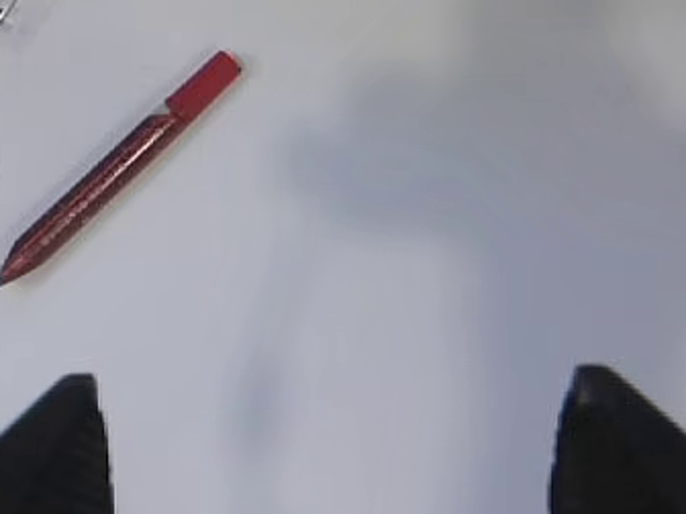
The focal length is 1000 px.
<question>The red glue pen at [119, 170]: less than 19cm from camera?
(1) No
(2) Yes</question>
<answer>1</answer>
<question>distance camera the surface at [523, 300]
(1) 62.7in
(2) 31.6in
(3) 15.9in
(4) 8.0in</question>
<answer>3</answer>
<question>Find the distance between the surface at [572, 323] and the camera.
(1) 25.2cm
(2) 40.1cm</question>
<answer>2</answer>
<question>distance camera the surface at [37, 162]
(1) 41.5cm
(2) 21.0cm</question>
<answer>1</answer>
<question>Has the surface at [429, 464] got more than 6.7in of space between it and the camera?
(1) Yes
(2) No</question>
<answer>1</answer>
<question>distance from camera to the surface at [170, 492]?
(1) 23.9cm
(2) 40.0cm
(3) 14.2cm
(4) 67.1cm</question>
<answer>2</answer>
